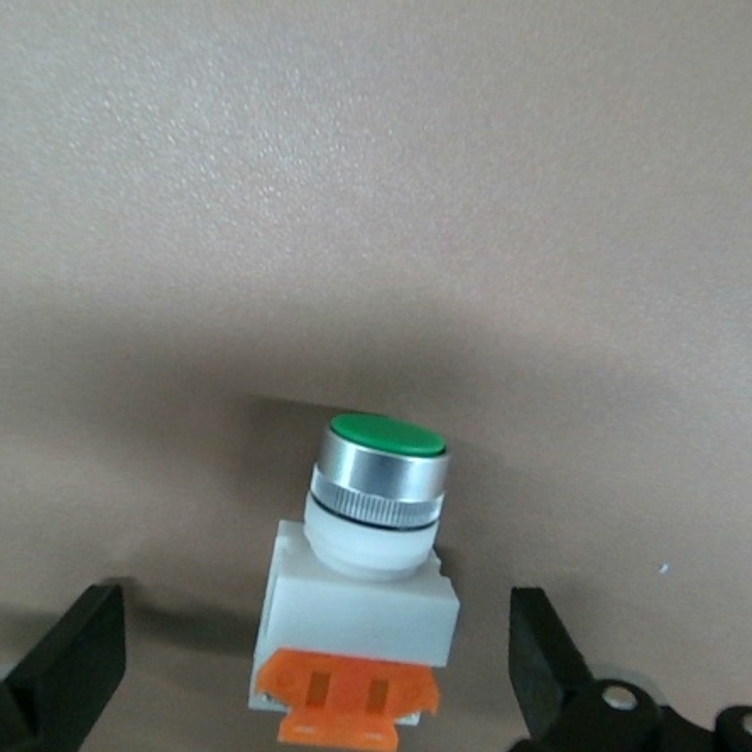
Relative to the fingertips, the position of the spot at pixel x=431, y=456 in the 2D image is higher.
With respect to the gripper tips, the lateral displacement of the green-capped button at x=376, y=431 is 0.5 inches right.
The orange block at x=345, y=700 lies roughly 1.5 inches from the fingertips.
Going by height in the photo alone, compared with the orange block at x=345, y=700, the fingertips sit higher.
